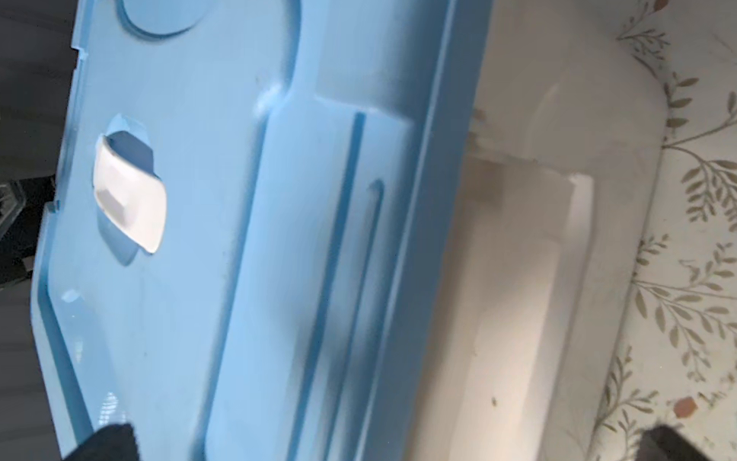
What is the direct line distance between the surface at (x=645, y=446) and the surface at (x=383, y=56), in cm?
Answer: 8cm
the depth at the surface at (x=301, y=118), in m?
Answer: The surface at (x=301, y=118) sits about 0.11m away.
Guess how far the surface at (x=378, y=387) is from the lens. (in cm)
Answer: It's about 10cm away.
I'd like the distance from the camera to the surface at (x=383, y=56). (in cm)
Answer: Around 9cm.
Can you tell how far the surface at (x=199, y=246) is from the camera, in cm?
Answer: Its depth is about 15cm.
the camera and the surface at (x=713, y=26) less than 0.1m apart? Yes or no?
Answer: No
